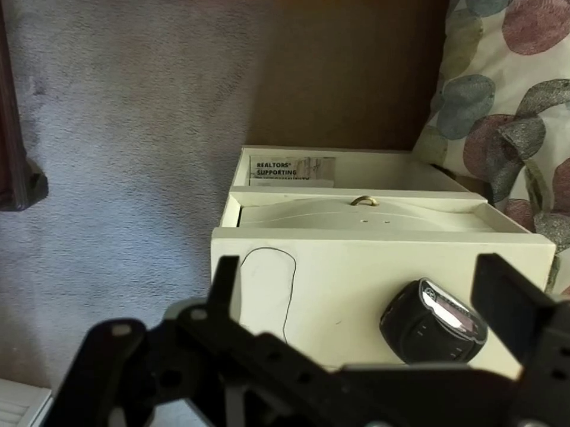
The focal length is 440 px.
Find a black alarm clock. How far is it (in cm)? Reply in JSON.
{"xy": [433, 331], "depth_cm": 55.7}
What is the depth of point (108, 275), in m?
1.342
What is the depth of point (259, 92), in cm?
116.6
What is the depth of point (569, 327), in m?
0.107
